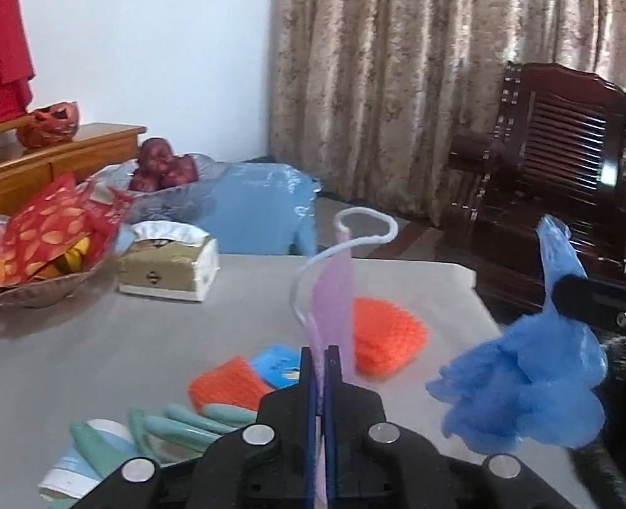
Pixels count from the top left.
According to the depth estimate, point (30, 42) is 43.4 inches from the camera.
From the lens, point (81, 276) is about 15.5 inches away.
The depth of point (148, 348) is 14.9 inches.
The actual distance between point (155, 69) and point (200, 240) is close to 66.9 inches.
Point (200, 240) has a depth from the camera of 18.5 inches.
